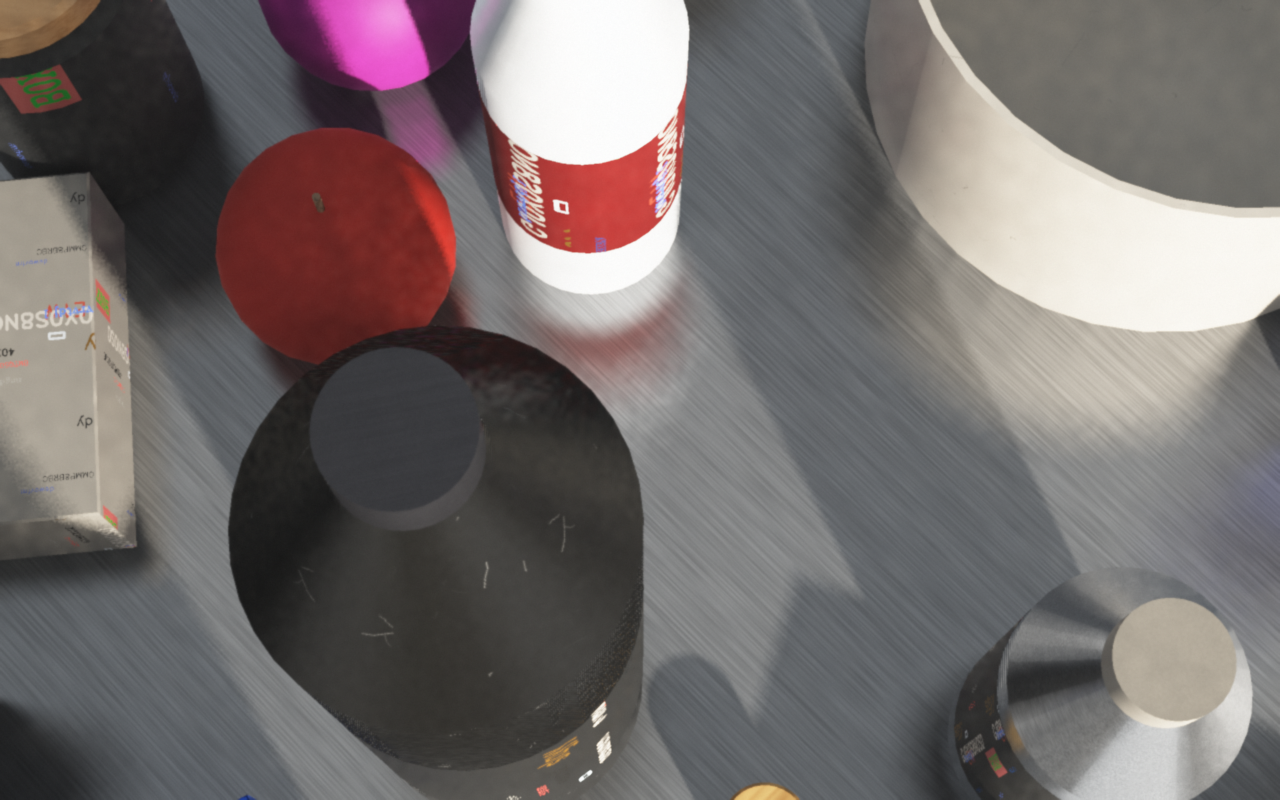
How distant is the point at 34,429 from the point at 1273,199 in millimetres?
409

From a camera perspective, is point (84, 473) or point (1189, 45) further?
point (1189, 45)

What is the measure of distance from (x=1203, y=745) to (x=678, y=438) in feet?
0.71

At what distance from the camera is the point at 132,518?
26.91 inches

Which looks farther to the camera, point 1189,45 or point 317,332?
point 1189,45

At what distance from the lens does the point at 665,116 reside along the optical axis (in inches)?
23.44

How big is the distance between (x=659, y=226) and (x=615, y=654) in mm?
229

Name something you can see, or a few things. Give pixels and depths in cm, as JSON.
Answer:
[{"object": "bottle", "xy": [1104, 696], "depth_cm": 53.1}]

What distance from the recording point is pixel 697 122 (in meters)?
0.73

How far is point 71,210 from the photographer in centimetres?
66.5

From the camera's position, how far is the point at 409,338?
45.0 cm

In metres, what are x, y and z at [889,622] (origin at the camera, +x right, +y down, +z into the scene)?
(0.080, 0.071, 0.680)

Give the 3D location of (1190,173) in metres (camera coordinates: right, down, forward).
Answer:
(0.185, -0.076, 0.716)

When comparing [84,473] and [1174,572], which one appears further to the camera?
[1174,572]

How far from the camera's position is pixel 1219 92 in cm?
72.4

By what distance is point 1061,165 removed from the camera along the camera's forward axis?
0.60 metres

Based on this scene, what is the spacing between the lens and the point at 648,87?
1.878 ft

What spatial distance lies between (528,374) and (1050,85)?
0.34 metres
